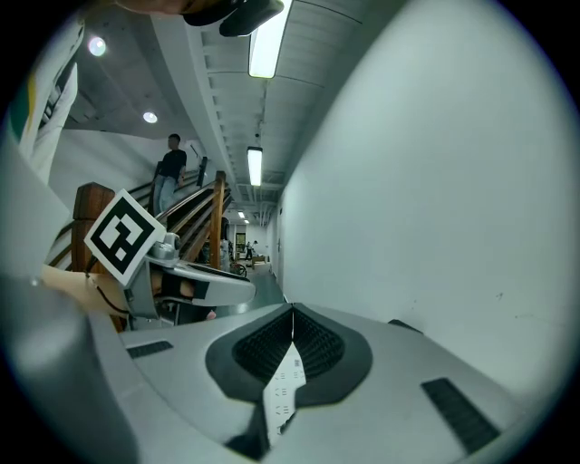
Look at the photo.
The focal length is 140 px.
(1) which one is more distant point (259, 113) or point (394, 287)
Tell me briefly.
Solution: It would be point (259, 113).
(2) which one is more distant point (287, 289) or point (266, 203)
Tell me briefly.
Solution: It would be point (266, 203).
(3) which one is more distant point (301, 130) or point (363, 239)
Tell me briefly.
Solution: It would be point (301, 130).
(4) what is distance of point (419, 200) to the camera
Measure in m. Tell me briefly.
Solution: I'd say 0.34 m.
